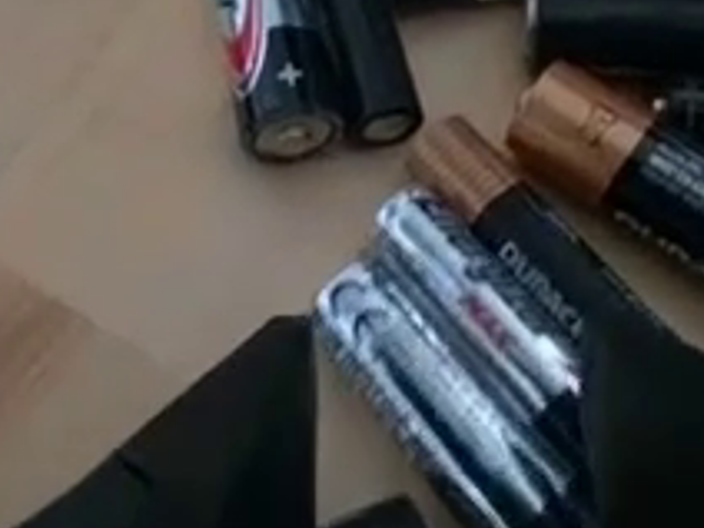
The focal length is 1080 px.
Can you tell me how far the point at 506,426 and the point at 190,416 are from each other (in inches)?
1.94

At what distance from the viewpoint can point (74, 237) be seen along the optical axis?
141mm

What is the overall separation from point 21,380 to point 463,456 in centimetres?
5.5

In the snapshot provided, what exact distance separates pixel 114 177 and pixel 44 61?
23 mm

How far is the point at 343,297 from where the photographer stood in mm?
129

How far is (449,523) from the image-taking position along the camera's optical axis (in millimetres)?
127

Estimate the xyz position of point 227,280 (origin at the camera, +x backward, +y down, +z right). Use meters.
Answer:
(-0.139, 0.002, -0.016)

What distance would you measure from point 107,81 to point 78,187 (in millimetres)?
17

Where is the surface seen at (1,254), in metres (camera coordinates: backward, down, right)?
(-0.140, -0.001, -0.046)

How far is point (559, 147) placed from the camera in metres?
0.136

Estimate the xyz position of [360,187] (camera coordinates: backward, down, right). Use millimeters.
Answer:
(-144, -10, 1)

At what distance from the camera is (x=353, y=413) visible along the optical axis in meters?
0.132

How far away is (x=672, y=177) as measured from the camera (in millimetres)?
133

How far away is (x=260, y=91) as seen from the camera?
139 millimetres

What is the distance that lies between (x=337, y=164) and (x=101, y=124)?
33mm

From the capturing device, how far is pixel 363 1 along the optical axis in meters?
0.147

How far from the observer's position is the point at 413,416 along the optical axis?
0.123 meters

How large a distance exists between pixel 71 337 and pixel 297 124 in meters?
0.039
